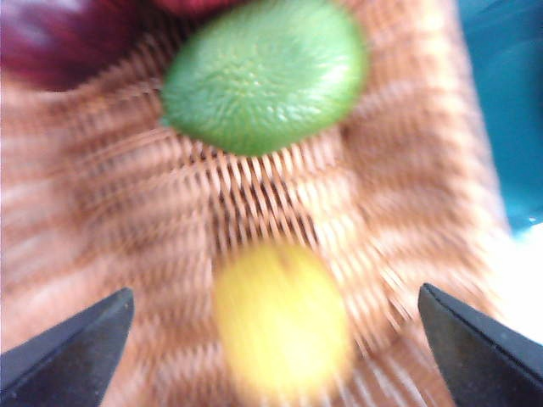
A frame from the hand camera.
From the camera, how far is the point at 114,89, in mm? Estimated at 190 millimetres.
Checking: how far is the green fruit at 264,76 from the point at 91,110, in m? Straight line: 0.10 metres.
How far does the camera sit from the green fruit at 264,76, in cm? I'd say 14 centimetres.
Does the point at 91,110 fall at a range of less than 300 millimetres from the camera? yes
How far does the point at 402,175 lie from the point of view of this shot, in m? It's about 0.17 metres away.
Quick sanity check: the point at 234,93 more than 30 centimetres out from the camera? no
